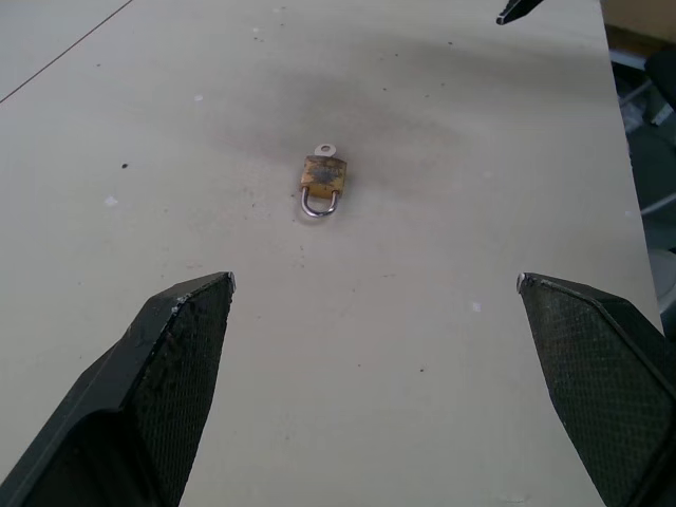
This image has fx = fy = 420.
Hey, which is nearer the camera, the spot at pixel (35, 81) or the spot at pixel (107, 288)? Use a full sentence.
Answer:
Measured from the camera, the closer of the spot at pixel (35, 81) and the spot at pixel (107, 288) is the spot at pixel (107, 288).
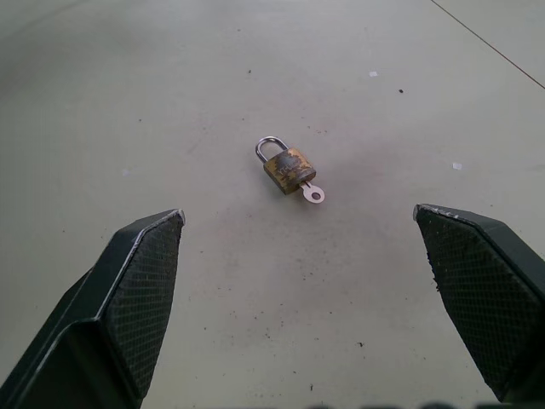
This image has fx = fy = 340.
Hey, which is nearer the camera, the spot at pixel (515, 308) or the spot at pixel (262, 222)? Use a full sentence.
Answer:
Measured from the camera, the closer of the spot at pixel (515, 308) and the spot at pixel (262, 222) is the spot at pixel (515, 308).
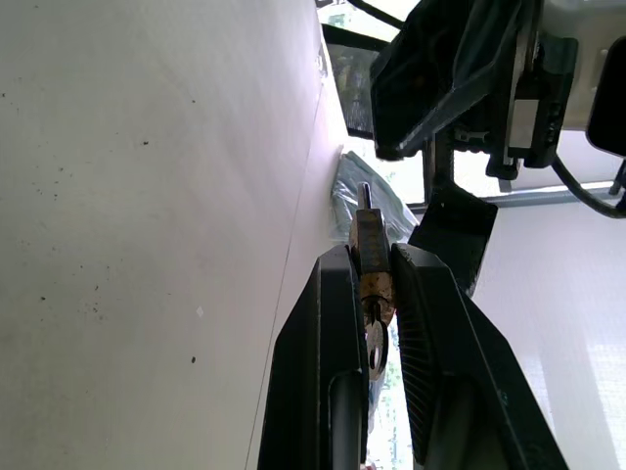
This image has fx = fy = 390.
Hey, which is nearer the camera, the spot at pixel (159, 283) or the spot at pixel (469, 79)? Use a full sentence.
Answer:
Measured from the camera, the closer of the spot at pixel (159, 283) and the spot at pixel (469, 79) is the spot at pixel (469, 79).
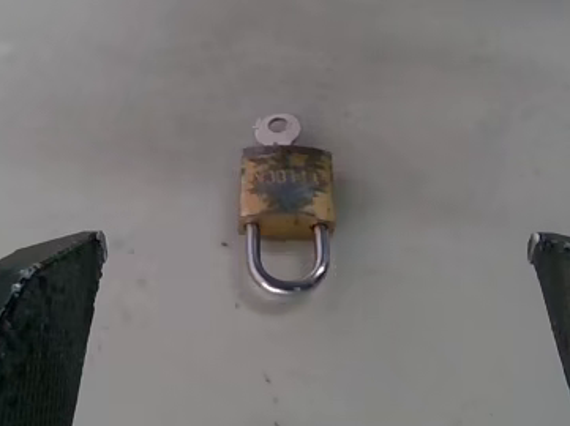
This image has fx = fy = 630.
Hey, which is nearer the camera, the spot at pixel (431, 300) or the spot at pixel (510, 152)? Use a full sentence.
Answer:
Measured from the camera, the closer of the spot at pixel (431, 300) and the spot at pixel (510, 152) is the spot at pixel (431, 300).
